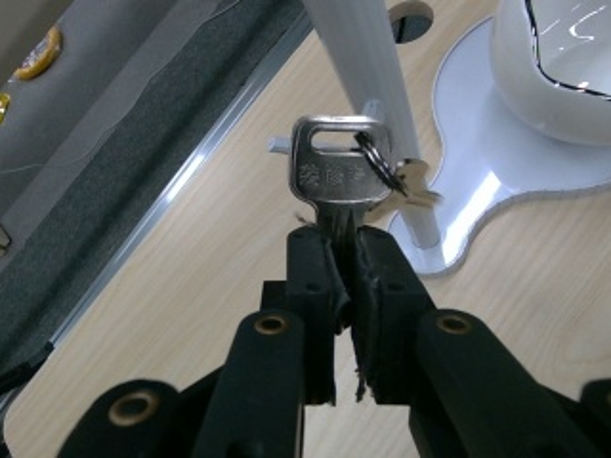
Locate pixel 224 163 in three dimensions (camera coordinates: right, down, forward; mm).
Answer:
(-81, -66, 412)

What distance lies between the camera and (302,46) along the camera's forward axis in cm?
43.5

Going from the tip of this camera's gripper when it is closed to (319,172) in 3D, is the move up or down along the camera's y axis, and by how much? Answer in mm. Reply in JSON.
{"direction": "up", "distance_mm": 22}

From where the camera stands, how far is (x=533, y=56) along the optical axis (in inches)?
9.23

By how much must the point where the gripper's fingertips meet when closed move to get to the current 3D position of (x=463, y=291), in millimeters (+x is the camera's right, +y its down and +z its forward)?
(103, 38, 183)

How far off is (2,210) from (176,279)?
1.618 metres

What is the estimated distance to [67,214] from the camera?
4.792 ft

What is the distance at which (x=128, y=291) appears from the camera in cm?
39.8

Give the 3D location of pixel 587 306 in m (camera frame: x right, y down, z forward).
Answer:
(0.182, 0.050, 0.267)

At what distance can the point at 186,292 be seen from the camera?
0.374 m

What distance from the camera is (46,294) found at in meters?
1.355

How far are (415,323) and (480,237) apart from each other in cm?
25.2

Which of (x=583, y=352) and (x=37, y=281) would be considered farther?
(x=37, y=281)

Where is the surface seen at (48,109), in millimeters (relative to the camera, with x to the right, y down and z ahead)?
(-1092, -509, 1735)

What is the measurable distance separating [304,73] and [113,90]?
1.482m

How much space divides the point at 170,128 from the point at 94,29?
831 millimetres

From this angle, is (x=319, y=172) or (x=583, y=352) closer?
(x=319, y=172)

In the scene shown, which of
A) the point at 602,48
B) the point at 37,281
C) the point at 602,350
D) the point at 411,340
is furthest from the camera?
the point at 37,281

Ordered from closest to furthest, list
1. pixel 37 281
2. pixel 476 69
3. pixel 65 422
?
1. pixel 476 69
2. pixel 65 422
3. pixel 37 281

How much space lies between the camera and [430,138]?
0.346 metres

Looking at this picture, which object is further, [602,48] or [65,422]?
[65,422]

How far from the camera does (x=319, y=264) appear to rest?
9.1 centimetres

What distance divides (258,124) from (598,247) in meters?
0.304

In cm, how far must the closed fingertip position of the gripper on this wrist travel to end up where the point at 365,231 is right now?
0.9

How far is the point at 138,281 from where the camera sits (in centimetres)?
39.9

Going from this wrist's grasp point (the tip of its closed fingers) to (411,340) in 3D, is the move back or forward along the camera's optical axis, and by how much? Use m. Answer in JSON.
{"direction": "back", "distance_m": 0.034}

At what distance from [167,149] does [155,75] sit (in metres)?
0.374
